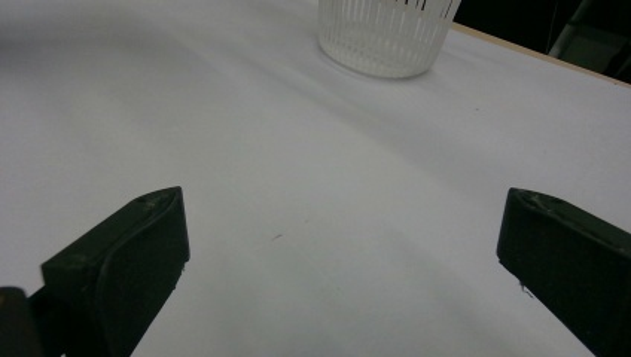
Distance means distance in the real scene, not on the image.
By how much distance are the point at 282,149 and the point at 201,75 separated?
0.126m

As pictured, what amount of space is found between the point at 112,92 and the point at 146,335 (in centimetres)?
20.7

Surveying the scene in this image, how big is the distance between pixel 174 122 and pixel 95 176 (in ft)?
0.214

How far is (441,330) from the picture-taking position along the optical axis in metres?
0.143

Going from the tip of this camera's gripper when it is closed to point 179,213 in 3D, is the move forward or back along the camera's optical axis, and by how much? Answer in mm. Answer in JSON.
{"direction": "back", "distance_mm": 31}

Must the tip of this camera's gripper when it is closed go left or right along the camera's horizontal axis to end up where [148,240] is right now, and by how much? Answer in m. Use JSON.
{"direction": "left", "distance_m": 0.044}

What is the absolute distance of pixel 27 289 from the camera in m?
0.137

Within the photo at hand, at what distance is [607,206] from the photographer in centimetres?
20.7

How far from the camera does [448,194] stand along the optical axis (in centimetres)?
20.4

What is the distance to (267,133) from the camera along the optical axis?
0.236 metres

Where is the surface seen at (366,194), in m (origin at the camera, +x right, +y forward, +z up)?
(0.032, 0.199, -0.010)

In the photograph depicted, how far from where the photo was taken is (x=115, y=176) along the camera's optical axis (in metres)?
0.195

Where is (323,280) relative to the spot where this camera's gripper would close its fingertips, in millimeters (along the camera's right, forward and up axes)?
(-5, 44, -43)

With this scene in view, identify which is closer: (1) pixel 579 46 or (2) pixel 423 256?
(2) pixel 423 256

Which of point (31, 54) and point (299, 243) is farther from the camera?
point (31, 54)

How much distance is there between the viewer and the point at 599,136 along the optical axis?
26.5 cm

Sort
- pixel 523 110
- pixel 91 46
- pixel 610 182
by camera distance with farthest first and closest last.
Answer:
1. pixel 91 46
2. pixel 523 110
3. pixel 610 182

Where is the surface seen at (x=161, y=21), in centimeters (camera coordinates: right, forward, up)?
(-17.8, 37.2, 18.1)

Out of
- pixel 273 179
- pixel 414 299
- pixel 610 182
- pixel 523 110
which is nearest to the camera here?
pixel 414 299

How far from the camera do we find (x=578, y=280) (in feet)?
0.220

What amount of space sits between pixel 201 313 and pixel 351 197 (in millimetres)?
103

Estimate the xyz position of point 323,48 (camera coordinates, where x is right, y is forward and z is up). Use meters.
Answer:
(0.009, 0.333, 0.134)

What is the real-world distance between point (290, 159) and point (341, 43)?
0.155 metres

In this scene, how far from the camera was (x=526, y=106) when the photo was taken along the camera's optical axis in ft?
0.956

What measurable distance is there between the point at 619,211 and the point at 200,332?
10.01 inches

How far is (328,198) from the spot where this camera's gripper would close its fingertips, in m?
0.082

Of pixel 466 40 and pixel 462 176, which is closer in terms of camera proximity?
pixel 462 176
